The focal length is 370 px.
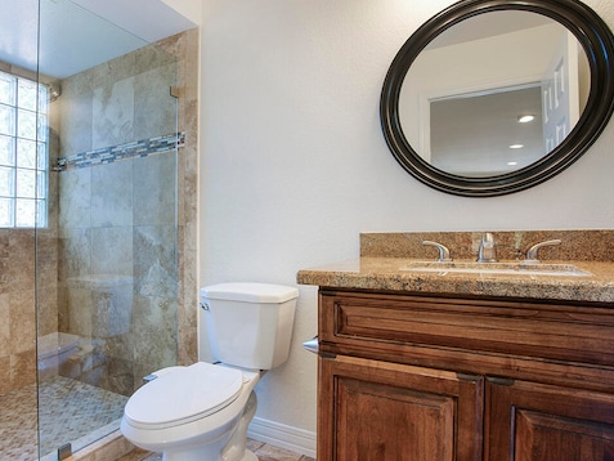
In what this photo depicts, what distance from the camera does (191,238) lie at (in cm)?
207

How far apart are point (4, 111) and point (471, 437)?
317 centimetres

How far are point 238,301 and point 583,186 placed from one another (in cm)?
136

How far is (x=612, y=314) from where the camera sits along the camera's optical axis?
819mm

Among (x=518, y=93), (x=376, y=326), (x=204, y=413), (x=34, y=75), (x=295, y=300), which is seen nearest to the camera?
(x=376, y=326)

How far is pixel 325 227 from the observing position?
5.72 feet

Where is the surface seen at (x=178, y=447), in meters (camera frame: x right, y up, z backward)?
(-0.42, -0.70, -1.15)

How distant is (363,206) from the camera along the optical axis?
1669 mm

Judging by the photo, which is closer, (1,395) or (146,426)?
(146,426)

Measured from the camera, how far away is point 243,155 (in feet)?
6.37

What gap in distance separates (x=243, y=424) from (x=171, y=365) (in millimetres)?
701

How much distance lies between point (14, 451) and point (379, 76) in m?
2.41

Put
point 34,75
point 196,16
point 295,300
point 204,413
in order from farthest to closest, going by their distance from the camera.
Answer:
point 34,75
point 196,16
point 295,300
point 204,413

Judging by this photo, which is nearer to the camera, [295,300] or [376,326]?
[376,326]

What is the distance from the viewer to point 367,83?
1670mm

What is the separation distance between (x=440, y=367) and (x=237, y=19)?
1.93m

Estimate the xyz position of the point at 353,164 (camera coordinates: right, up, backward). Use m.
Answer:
(0.20, 0.30, -1.69)

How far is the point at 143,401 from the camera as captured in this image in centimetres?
122

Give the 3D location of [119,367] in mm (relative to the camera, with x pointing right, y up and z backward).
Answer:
(-1117, -814, -2082)

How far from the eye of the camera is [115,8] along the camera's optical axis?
1.87 meters

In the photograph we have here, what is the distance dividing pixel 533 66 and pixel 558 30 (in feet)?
0.43

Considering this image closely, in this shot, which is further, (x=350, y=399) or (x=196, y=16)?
(x=196, y=16)

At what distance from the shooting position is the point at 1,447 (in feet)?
5.38
